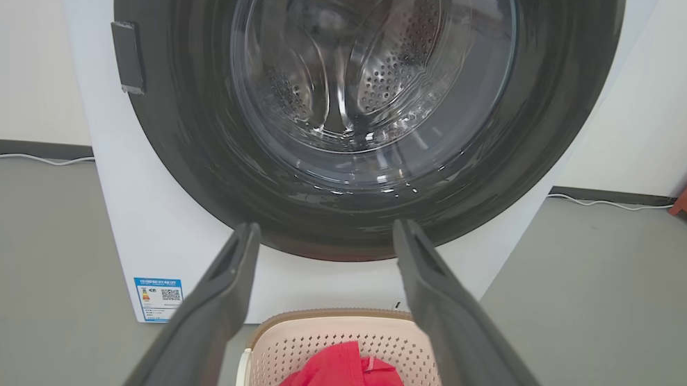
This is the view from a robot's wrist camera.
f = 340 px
- the basket at (304, 340) depth value: 51.0 centimetres.
- the surface at (564, 230) vs the surface at (415, 45) farther: The surface at (564, 230).
- the surface at (679, 166) to the surface at (21, 337) depth separation: 73.4 centimetres.
- the basket at (304, 340) ↔ the surface at (564, 230) distance: 98.5 centimetres.
- measured depth of the surface at (322, 109): 42.0 centimetres.
